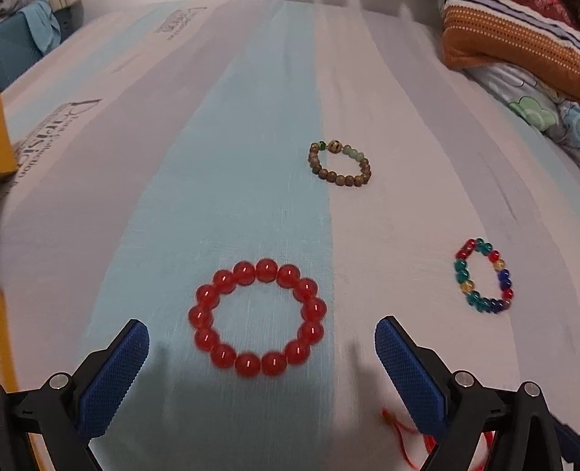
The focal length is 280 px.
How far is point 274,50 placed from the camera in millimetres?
447

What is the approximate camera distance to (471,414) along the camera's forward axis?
0.051 metres

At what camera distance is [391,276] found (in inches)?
7.07

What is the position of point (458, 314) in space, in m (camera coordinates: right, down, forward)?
(0.118, 0.053, 0.165)

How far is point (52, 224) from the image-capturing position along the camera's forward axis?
6.96 inches

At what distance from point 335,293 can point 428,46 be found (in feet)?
2.705

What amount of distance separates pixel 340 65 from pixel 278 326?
45.0 centimetres

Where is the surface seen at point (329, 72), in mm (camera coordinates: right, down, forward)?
(70, -262, 398)

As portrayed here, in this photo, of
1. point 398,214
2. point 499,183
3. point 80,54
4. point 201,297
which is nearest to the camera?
point 201,297

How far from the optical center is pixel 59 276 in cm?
15.0

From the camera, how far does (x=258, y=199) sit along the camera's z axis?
21.1 centimetres

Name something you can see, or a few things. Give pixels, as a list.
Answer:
- red bead bracelet (257, 319)
- blue suitcase (7, 51)
- multicoloured bead bracelet (483, 275)
- brown wooden bead bracelet (340, 164)
- striped pillow (538, 37)

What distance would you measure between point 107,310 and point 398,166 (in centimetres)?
27.1

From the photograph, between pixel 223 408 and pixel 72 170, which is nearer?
pixel 223 408

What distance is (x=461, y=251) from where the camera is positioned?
0.193m

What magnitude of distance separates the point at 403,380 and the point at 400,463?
0.080 m

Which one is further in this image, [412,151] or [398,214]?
[412,151]

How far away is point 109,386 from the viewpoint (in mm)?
66
